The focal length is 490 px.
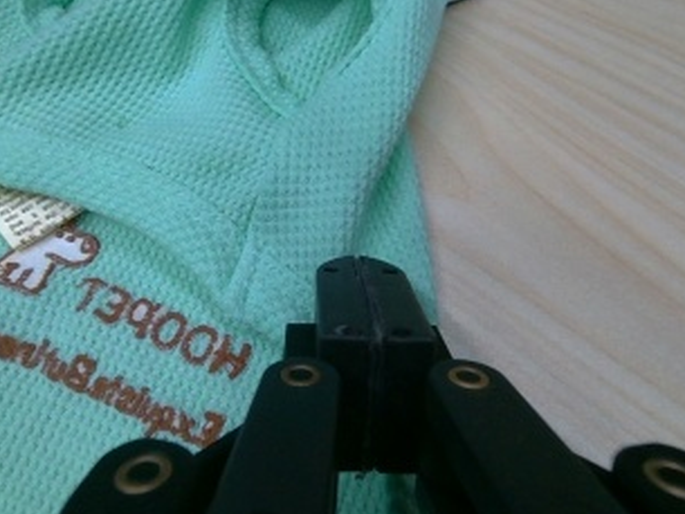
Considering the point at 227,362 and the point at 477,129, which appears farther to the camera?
the point at 477,129

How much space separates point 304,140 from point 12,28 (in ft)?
0.37

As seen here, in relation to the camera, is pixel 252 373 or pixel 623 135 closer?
pixel 252 373

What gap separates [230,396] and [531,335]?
7.2 cm

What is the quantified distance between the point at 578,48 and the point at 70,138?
0.492ft

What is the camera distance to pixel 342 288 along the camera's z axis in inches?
3.37

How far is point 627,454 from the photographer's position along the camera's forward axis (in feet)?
0.19

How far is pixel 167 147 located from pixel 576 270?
0.345ft

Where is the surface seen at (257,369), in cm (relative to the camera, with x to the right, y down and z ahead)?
(-1.6, 2.1, 9.1)

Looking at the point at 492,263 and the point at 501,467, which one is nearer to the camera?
the point at 501,467

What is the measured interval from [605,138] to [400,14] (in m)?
0.07

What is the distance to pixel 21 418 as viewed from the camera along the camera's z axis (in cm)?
9.4

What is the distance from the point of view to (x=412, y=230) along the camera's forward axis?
11.1 cm

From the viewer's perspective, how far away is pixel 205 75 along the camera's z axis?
0.438ft

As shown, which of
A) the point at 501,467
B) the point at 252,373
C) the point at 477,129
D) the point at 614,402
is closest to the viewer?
the point at 501,467

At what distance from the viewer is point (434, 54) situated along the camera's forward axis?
0.15 m

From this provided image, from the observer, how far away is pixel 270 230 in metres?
0.10

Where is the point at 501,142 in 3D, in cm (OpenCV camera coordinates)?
(4.5, -3.2, 14.1)

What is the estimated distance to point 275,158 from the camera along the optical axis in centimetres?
11.0

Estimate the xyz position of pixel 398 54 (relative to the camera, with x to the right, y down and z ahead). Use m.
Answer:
(0.014, -0.051, 0.125)

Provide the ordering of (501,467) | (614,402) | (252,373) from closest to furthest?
(501,467), (252,373), (614,402)

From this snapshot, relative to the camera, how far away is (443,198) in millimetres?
132
